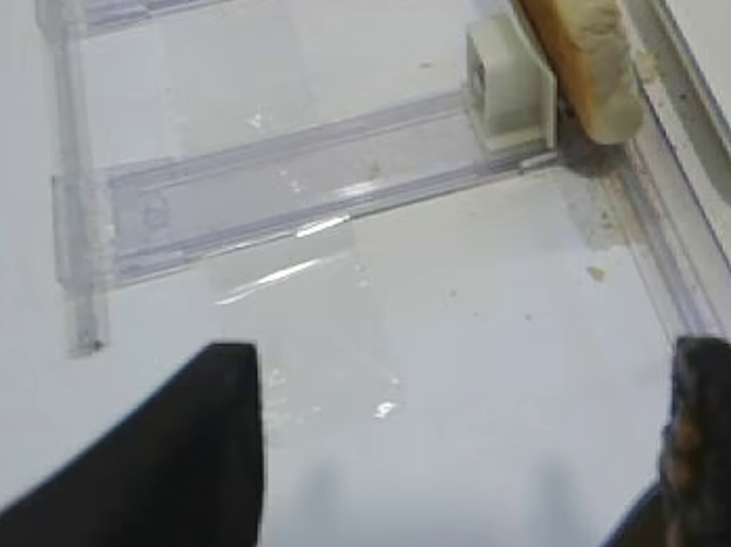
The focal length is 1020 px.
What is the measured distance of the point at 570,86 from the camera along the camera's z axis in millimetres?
275

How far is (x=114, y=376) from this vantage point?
0.995ft

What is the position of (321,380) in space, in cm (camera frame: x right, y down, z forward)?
(-1.2, 3.0, 29.5)

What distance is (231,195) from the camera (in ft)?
1.072

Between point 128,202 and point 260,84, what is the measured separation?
0.058 metres

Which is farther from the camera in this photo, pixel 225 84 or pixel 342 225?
pixel 225 84

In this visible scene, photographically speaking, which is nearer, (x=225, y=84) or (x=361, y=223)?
(x=361, y=223)

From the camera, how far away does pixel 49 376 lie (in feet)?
1.003

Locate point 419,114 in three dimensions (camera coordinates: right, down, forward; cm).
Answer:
(1.8, -5.2, 33.3)

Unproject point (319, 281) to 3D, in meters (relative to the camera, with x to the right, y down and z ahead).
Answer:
(-0.014, 0.002, 0.309)

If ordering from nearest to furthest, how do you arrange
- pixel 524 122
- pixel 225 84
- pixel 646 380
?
pixel 646 380
pixel 524 122
pixel 225 84

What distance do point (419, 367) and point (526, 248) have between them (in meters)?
0.049

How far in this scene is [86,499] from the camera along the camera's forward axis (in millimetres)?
86

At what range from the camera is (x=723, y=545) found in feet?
0.327

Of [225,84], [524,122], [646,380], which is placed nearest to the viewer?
[646,380]

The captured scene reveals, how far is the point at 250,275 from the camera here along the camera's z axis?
0.313 metres

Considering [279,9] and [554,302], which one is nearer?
[554,302]

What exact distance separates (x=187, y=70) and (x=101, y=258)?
74 mm

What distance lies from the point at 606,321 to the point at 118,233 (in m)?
0.151

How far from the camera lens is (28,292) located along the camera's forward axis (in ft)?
1.047

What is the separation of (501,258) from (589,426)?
5.6 cm

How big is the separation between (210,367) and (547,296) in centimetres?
20.0

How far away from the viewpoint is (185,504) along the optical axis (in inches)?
3.76
